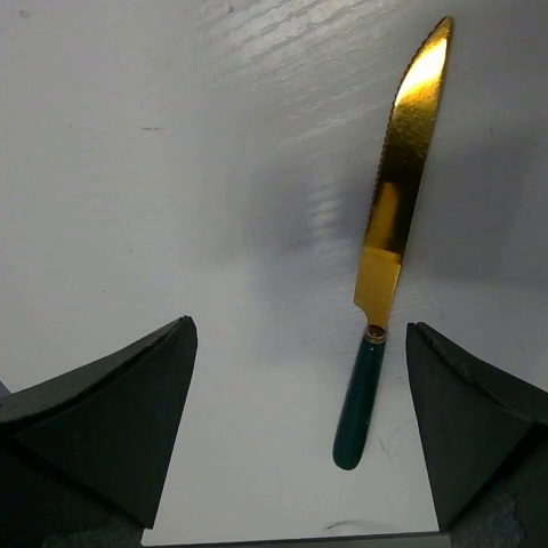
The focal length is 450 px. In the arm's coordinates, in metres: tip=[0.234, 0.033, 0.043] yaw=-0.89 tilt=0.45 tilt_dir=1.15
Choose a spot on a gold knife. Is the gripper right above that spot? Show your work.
Gold knife: pixel (413, 114)
Where the gripper would land: (324, 275)
Offset right in the picture ≈ 0.030 m
Offset up in the picture ≈ 0.064 m
Picture right, in the arm's axes = (cos(yaw), sin(yaw)) = (cos(-0.89), sin(-0.89)) = (0.629, -0.777)
Picture up, in the arm's axes = (-sin(yaw), cos(yaw)) = (0.777, 0.629)
Move = offset right × picture right + offset up × picture up = 0.030 × (0.629, -0.777) + 0.064 × (0.777, 0.629) = (0.069, 0.017) m
Target = tip + move = (0.234, 0.033) + (0.069, 0.017) = (0.303, 0.050) m
Length of the move = √(0.069² + 0.017²) = 0.071 m
Lined up (within 0.02 m)? 0.071 ≥ 0.02, so no
